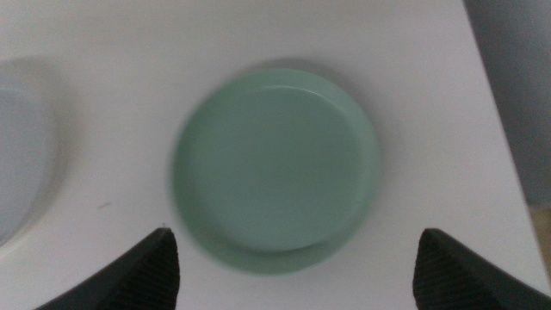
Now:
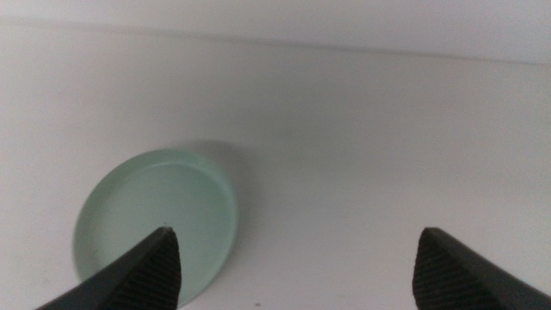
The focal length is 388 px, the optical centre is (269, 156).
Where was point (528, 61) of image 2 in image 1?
out of view
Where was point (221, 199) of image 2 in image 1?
[34, 112]
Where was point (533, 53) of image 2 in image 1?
out of view
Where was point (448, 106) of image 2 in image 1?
out of view
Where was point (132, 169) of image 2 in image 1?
out of view
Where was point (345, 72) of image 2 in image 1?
out of view
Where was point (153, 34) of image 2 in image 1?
out of view
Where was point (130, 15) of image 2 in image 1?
out of view
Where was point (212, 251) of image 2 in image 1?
[37, 167]
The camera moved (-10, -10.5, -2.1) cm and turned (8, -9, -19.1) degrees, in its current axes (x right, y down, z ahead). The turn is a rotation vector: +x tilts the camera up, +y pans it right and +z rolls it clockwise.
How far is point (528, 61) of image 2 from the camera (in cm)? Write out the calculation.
Same point in image 1: out of view, so can't triangulate
Depth ≈ 50.2 cm
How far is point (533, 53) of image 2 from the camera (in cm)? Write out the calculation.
Same point in image 1: out of view, so can't triangulate
Depth ≈ 49.0 cm
